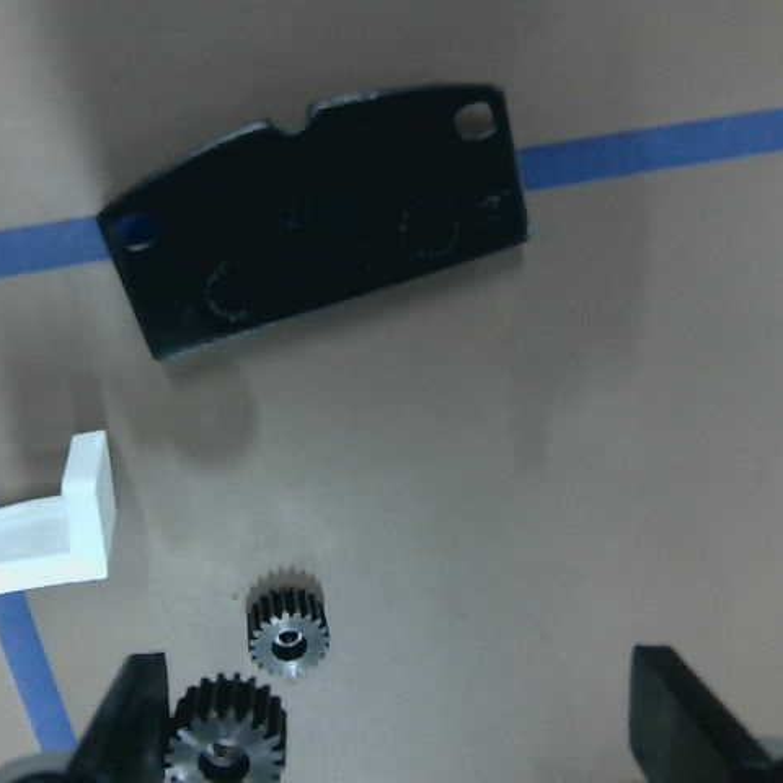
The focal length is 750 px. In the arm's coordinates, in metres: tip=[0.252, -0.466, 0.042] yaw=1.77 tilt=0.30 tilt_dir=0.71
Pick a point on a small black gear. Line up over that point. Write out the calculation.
Small black gear: at (289, 640)
Where the gripper would land: (355, 546)
Gap right in the image: about -0.018 m
Gap up in the image: about -0.025 m
Image right, in the arm's axes = (cos(yaw), sin(yaw)) = (cos(1.77), sin(1.77)) = (-0.198, 0.980)
Image up, in the arm's axes = (-sin(yaw), cos(yaw)) = (-0.980, -0.198)
Move = gap right * image right + gap up * image up = -0.018 * (-0.198, 0.980) + (-0.025) * (-0.980, -0.198) = (0.028, -0.013) m
New position = tip + move = (0.252, -0.466) + (0.028, -0.013) = (0.280, -0.479) m
Distance to move = sqrt(0.028^2 + (-0.013)^2) = 0.031 m
Already lined up (within 0.02 m)? 0.031 >= 0.02, so no
